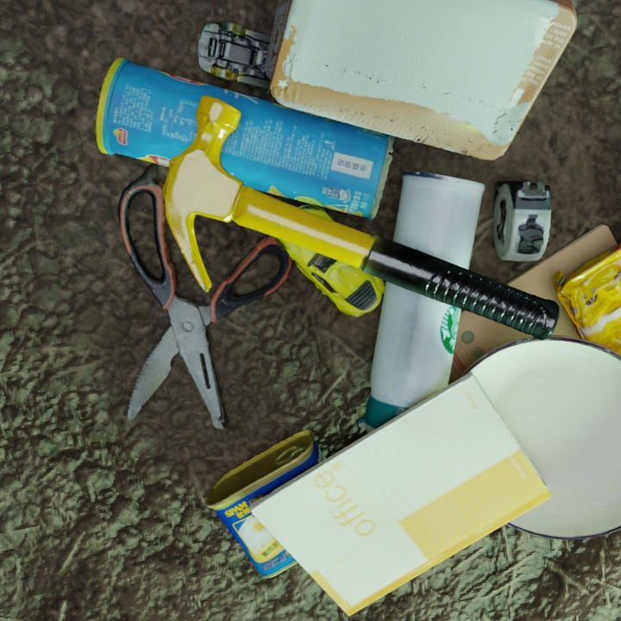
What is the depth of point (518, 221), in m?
0.63
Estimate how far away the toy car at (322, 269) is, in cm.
64.1
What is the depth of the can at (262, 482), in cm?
67.1
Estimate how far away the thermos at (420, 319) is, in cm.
64.2
